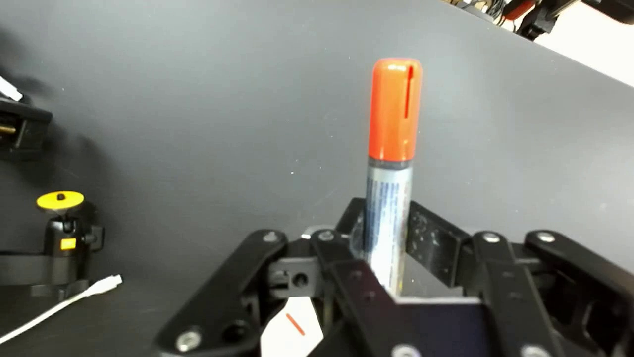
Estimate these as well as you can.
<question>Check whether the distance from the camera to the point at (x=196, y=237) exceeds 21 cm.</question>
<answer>Yes.</answer>
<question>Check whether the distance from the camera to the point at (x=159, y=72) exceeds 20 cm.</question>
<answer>Yes.</answer>
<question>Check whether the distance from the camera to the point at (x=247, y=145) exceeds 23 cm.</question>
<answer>Yes.</answer>
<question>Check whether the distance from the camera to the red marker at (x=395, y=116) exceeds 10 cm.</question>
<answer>Yes.</answer>
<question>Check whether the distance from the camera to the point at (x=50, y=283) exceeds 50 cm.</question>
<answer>No.</answer>
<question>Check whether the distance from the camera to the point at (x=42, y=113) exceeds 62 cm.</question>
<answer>No.</answer>
